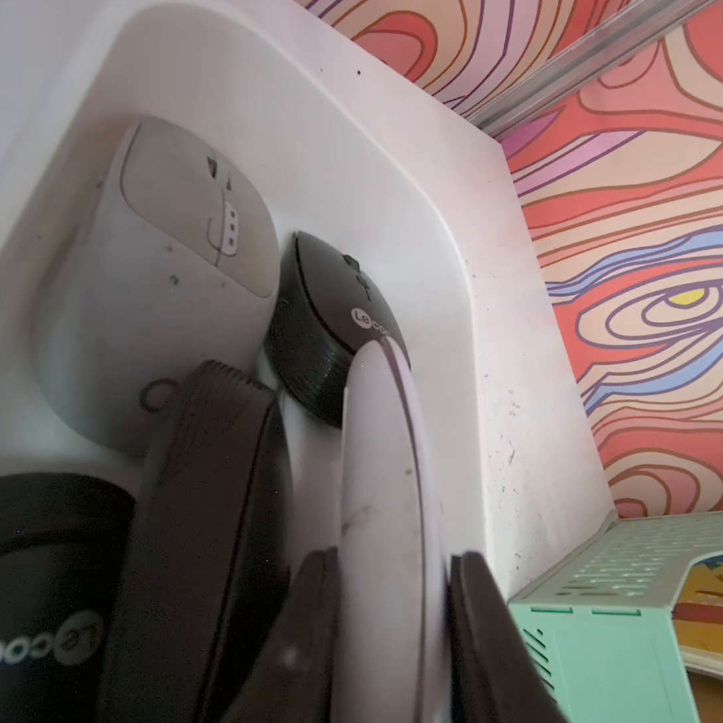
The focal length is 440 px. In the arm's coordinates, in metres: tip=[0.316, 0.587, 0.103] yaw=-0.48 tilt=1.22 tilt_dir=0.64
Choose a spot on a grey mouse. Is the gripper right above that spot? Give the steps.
Grey mouse: pixel (174, 260)
Spot straight below the gripper: (199, 589)
Offset right in the picture ≈ -0.051 m
Offset up in the picture ≈ 0.069 m
Picture right, in the arm's axes = (cos(yaw), sin(yaw)) = (cos(-0.48), sin(-0.48)) = (0.887, -0.462)
Picture up, in the arm's axes = (-sin(yaw), cos(yaw)) = (0.462, 0.887)
Move = offset right × picture right + offset up × picture up = -0.051 × (0.887, -0.462) + 0.069 × (0.462, 0.887) = (-0.013, 0.085) m
Goal = tip + move = (0.316, 0.587) + (-0.013, 0.085) = (0.303, 0.672) m
Length of the move = √((-0.013)² + 0.085²) = 0.086 m
Lined up (within 0.02 m)? 0.086 ≥ 0.02, so no
